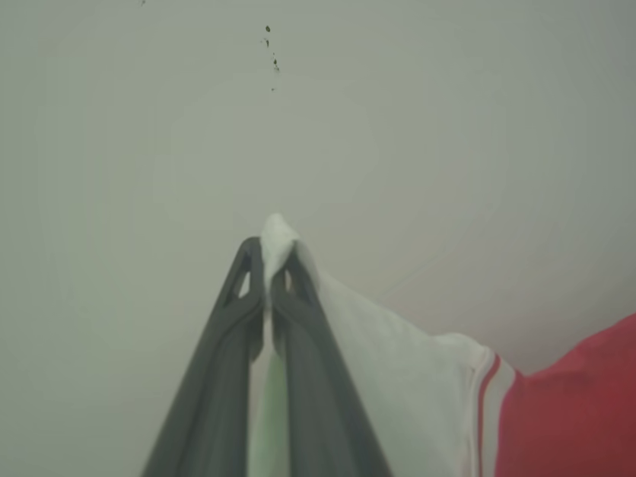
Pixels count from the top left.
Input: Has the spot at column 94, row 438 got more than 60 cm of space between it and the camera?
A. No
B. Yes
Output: A.
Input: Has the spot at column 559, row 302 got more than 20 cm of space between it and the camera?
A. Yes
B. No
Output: A.
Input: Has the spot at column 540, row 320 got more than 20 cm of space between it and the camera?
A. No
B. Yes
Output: B.
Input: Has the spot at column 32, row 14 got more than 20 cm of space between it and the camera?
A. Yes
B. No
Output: A.
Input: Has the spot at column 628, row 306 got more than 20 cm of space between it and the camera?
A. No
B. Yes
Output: B.
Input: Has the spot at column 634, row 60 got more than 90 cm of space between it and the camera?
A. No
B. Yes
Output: A.
